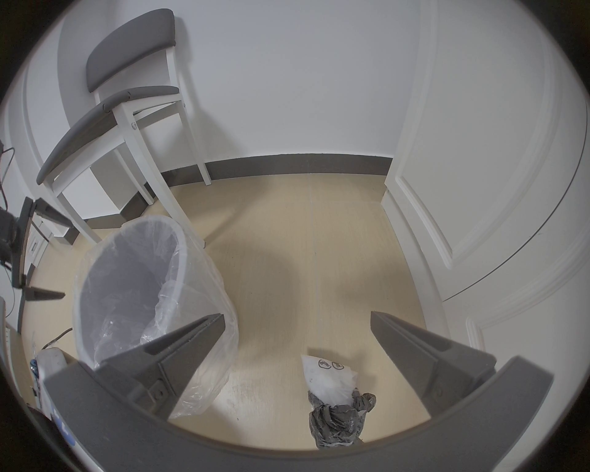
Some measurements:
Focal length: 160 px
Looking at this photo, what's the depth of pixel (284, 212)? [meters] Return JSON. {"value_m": 0.535}
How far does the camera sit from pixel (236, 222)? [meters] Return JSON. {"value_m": 0.515}
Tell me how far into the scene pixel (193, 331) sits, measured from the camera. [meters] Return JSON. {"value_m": 0.059}
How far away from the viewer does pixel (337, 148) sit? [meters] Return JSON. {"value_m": 0.595}
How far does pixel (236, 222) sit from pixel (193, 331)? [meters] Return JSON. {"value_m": 0.490}
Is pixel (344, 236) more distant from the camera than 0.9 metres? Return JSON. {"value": false}
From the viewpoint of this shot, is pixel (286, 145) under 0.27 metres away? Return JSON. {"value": false}
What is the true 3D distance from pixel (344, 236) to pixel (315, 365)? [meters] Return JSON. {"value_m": 0.345}
